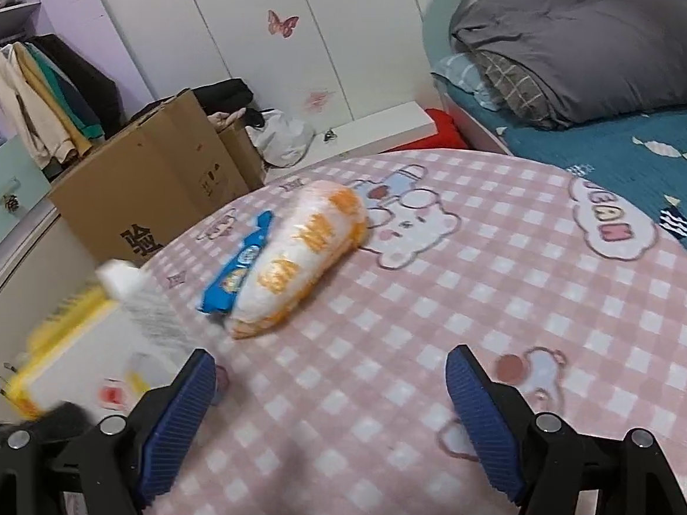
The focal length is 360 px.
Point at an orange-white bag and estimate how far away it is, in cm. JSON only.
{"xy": [303, 262], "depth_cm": 22.0}
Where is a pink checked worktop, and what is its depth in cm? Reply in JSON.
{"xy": [593, 364], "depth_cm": 12.9}
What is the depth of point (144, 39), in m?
1.145
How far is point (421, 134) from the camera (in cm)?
114.6
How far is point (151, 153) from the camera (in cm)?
75.5
